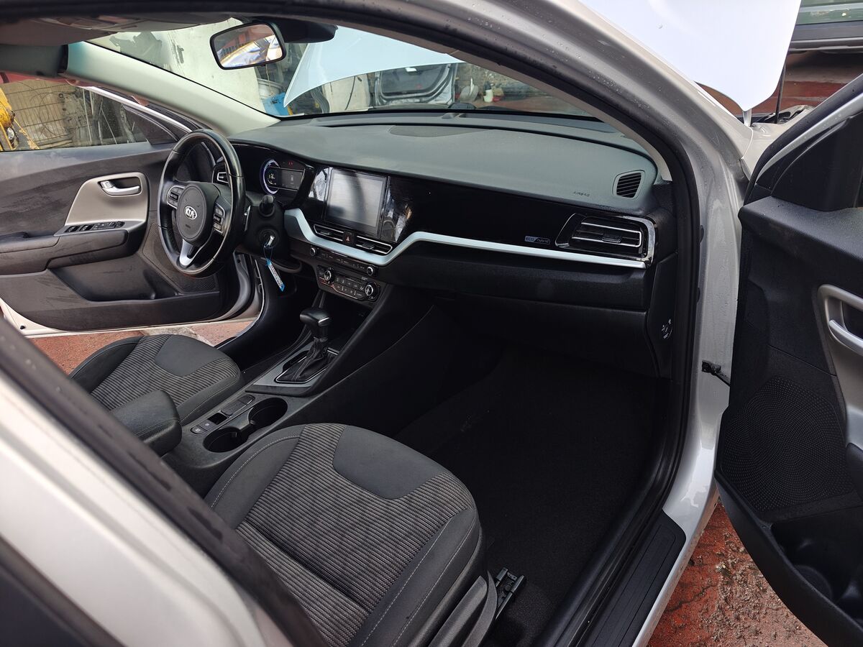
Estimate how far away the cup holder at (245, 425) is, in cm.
125.6
